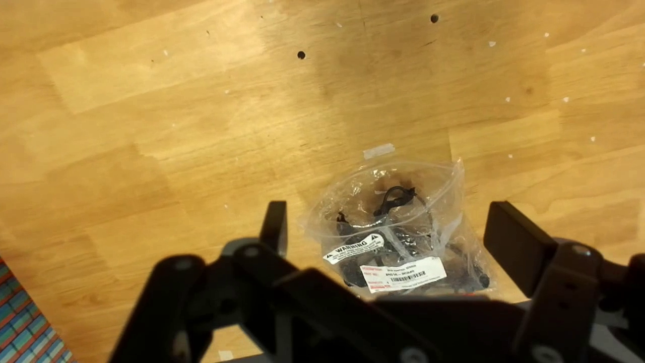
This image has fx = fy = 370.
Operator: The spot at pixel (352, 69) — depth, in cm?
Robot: About 45.6 cm from the camera.
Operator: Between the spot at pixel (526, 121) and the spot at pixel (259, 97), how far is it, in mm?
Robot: Around 343 mm, point to point.
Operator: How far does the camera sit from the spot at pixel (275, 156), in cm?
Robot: That's 49.9 cm.
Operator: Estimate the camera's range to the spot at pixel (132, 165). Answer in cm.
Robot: Depth: 50.8 cm.
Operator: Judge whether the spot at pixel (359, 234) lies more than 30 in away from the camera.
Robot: nope
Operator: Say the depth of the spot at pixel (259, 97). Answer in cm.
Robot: That's 47.1 cm.
